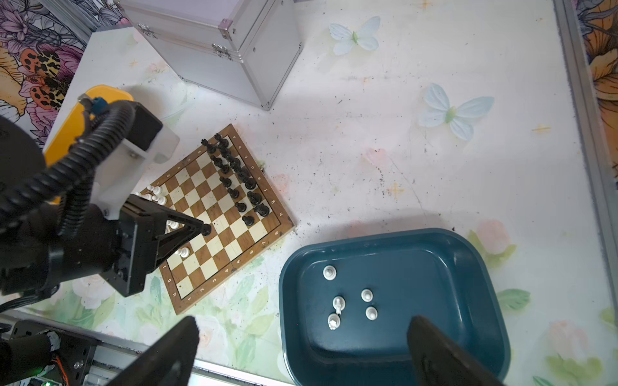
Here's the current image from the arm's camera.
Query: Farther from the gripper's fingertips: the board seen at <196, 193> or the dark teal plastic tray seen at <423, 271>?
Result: the board
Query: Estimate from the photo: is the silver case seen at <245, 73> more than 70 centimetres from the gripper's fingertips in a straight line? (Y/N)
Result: N
